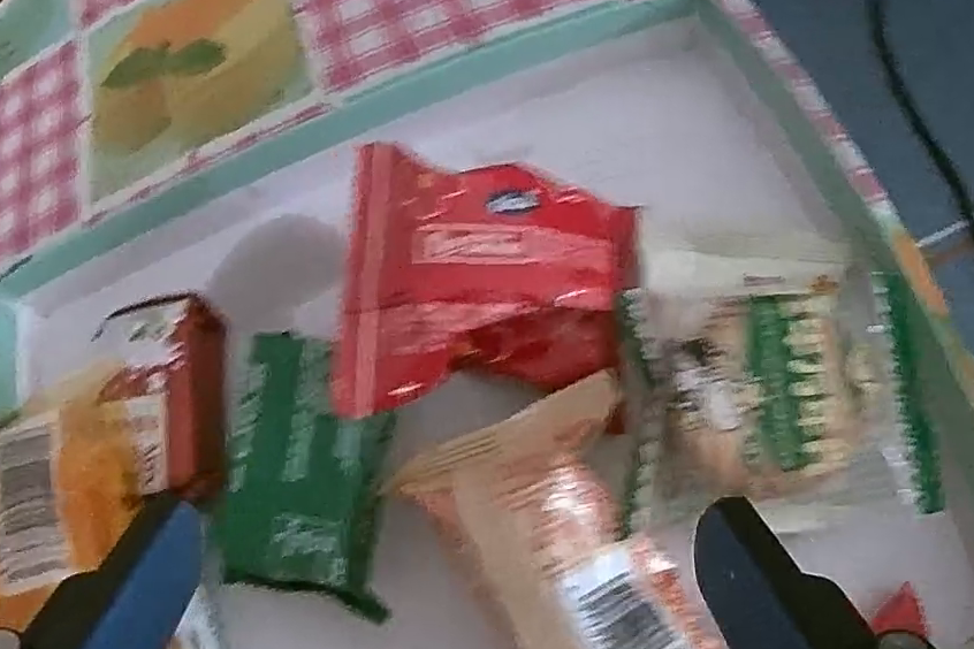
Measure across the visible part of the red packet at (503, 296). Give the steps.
Physical size ~ 6.8 cm
Edge pixels: (348, 278), (612, 309)
Apparent size = sqrt((612 - 348)**2 + (309 - 278)**2) = 266 px
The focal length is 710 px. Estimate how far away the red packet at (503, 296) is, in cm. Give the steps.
Depth = focal length * physical size / apparent size = 710 * 6.8 / 266 = 18.2 cm
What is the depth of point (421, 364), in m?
0.17
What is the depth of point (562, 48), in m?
0.23
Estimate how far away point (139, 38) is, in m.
0.31
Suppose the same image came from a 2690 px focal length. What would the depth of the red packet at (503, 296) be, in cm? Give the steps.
Depth = focal length * physical size / apparent size = 2690 * 6.8 / 266 = 68.8 cm
